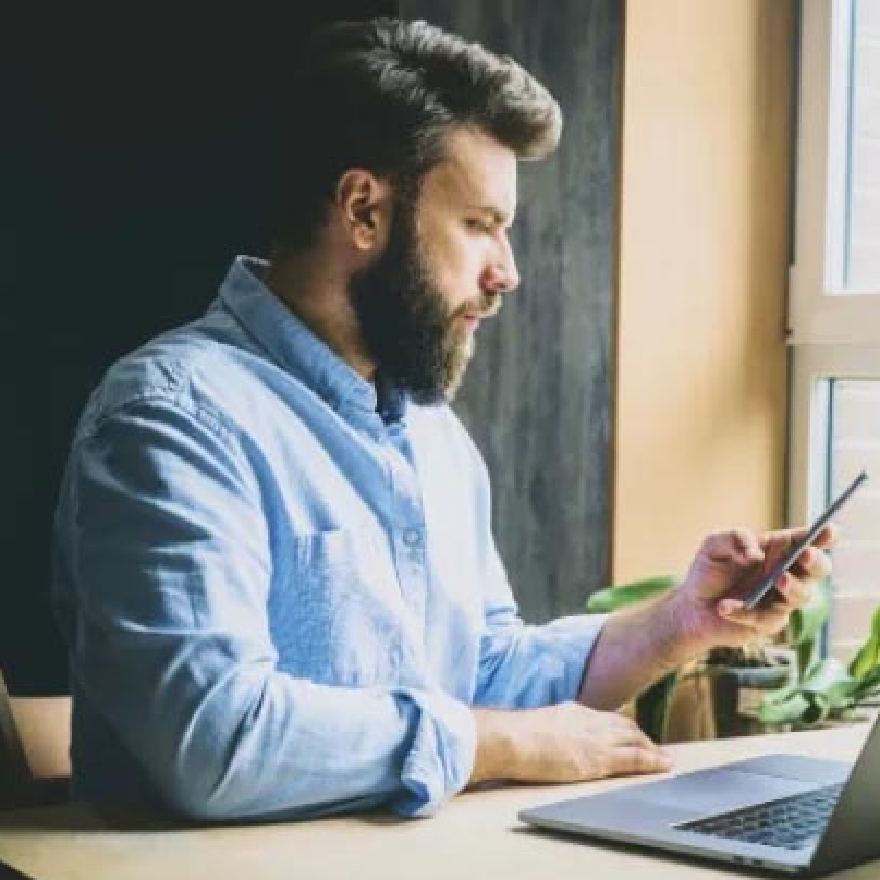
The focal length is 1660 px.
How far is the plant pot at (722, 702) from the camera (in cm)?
247.1
